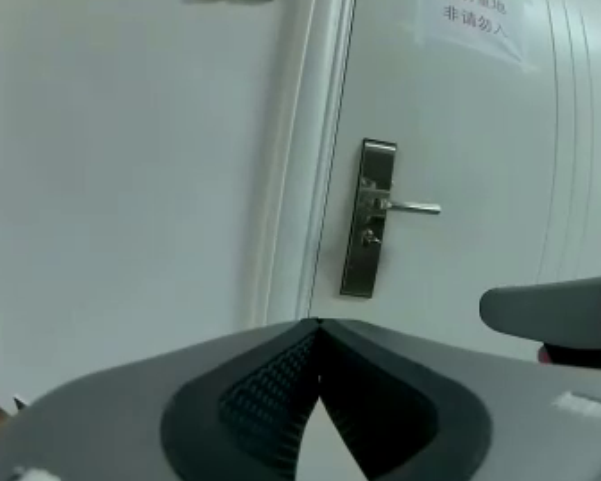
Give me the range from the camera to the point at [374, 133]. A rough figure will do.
49 centimetres
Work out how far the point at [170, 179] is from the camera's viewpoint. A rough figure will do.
52 centimetres
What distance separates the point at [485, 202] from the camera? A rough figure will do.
51 centimetres
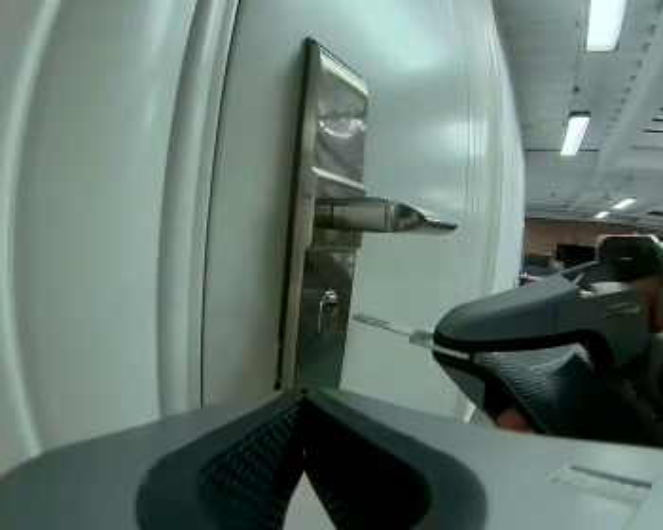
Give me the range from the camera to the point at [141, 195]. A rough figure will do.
9 centimetres
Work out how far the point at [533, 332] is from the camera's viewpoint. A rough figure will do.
13 centimetres
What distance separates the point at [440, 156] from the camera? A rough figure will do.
39 centimetres
